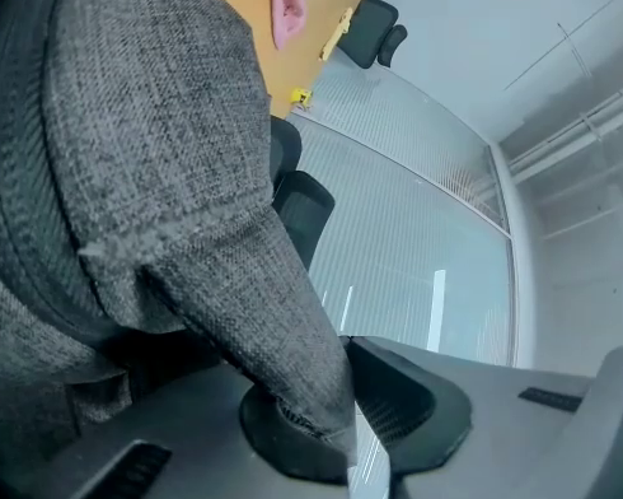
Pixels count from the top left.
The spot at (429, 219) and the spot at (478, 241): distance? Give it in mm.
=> ~420mm
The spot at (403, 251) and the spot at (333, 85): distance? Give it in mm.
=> ~988mm
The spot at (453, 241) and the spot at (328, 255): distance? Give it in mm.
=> ~672mm
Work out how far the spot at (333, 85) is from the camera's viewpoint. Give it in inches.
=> ~34.5in
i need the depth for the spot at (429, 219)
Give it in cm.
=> ~79.8cm
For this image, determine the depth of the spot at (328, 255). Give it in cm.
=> ~66.3cm
